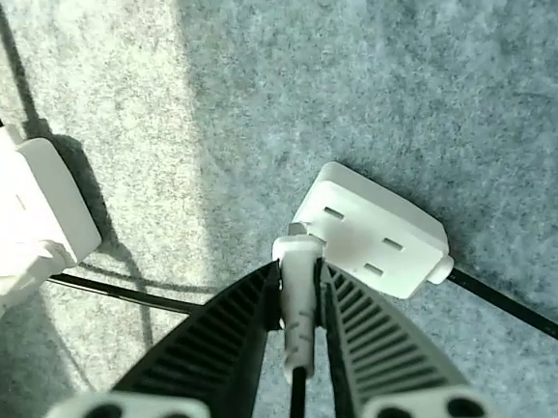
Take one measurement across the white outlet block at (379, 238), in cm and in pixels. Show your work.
True size ≈ 5.9 cm
Edge pixels: (305, 196), (447, 276)
Apparent size = √((447 - 305)² + (276 - 196)²) = 163 px
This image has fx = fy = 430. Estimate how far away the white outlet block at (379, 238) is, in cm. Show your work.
Distance = focal length · true size / apparent size = 430 · 5.9 / 163 = 15.6 cm
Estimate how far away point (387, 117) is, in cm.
14.8
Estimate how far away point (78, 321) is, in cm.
21.2
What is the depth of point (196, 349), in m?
0.091
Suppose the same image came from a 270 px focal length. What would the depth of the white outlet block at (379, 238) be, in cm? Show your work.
Distance = focal length · true size / apparent size = 270 · 5.9 / 163 = 9.8 cm
